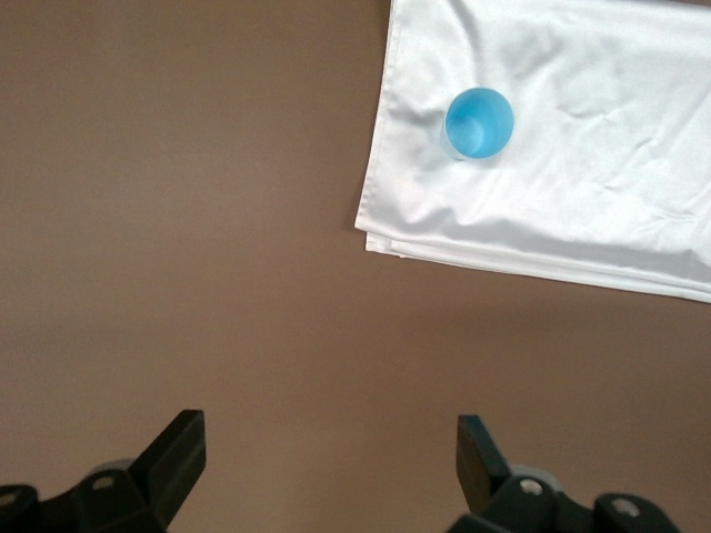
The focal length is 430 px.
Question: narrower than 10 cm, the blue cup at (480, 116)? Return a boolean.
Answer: true

